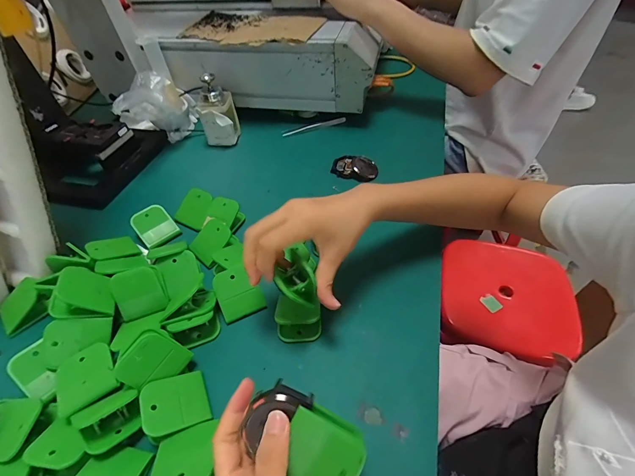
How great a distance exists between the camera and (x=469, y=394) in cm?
41.6

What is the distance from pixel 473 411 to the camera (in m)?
0.408

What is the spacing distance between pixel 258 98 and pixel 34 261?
433 mm

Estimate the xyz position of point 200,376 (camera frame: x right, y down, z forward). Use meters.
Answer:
(-0.115, 0.137, 0.313)

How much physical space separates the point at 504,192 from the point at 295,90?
396mm

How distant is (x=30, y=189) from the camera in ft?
1.119

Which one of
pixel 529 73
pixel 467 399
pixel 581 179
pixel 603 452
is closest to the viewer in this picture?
pixel 603 452

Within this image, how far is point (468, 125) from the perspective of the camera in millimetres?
706

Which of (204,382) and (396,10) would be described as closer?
(204,382)

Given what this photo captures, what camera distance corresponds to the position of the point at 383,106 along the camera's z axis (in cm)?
66.0

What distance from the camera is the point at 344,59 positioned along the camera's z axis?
1.668ft

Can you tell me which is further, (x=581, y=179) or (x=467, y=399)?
(x=581, y=179)

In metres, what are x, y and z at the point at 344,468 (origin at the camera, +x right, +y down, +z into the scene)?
(0.017, 0.150, 0.206)

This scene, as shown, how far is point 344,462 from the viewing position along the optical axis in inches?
8.15

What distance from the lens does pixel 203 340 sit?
1.119ft

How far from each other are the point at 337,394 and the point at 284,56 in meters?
0.508

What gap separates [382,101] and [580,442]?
60.3cm

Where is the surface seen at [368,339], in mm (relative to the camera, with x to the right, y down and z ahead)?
(55, 108, 339)

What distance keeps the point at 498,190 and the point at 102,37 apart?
667 mm

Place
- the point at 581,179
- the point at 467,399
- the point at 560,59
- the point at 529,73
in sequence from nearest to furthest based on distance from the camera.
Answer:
the point at 467,399 < the point at 529,73 < the point at 560,59 < the point at 581,179

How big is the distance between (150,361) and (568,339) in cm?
72.6

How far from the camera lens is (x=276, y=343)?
337mm

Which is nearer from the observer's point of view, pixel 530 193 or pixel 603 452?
pixel 603 452
